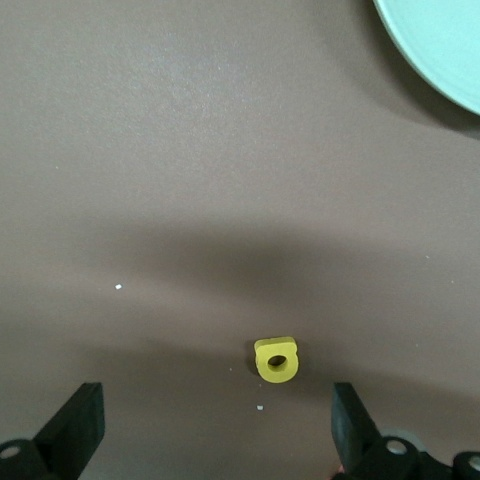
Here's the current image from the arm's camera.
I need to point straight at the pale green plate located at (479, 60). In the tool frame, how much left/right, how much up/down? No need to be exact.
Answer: Right 0.13 m, then up 0.15 m.
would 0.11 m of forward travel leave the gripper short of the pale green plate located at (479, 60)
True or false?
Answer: False.
